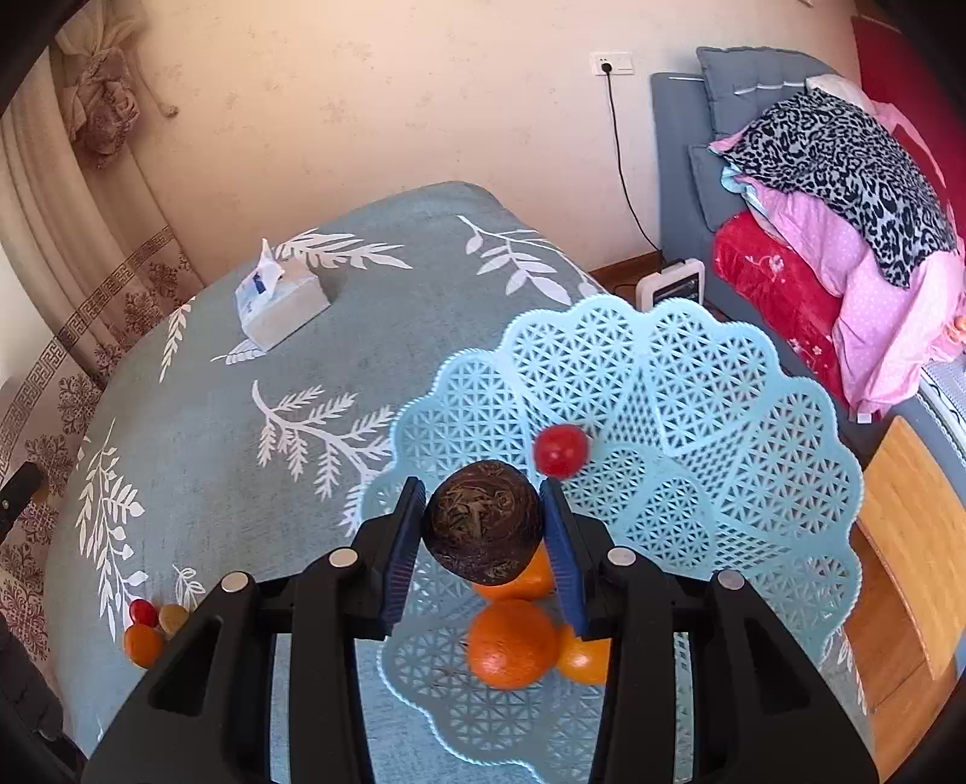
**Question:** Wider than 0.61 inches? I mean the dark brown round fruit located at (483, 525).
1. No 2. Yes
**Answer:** 2.

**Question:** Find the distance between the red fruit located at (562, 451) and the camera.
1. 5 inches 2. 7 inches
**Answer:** 2.

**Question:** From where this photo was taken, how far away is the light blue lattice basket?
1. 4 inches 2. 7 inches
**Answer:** 2.

